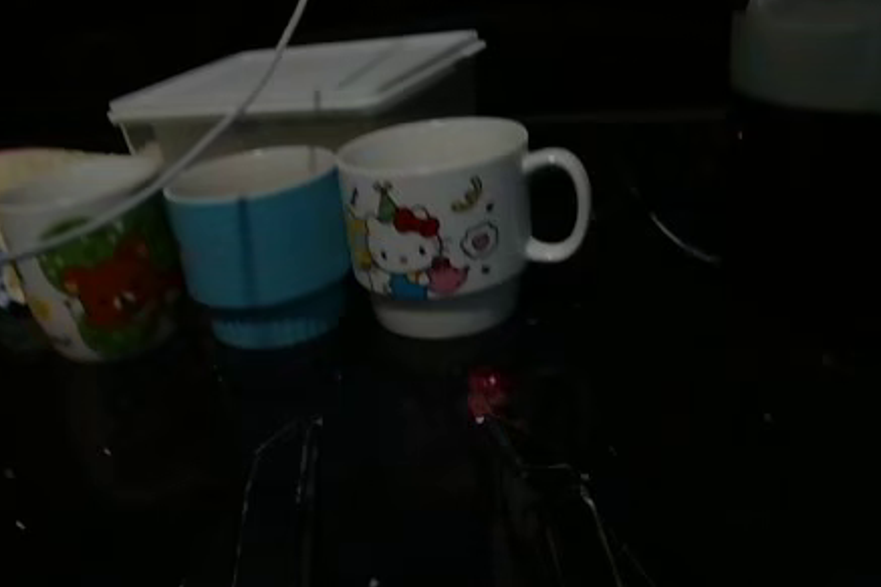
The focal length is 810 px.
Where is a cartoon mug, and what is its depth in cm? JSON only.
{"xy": [446, 224], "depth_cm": 33.6}
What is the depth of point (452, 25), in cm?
53.9
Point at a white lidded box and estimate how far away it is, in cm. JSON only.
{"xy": [297, 89], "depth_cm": 42.0}
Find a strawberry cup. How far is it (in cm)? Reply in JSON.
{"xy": [87, 271], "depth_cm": 38.3}
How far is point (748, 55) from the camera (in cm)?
31.4
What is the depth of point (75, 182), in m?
0.415
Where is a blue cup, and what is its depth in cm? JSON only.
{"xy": [265, 245], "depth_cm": 36.3}
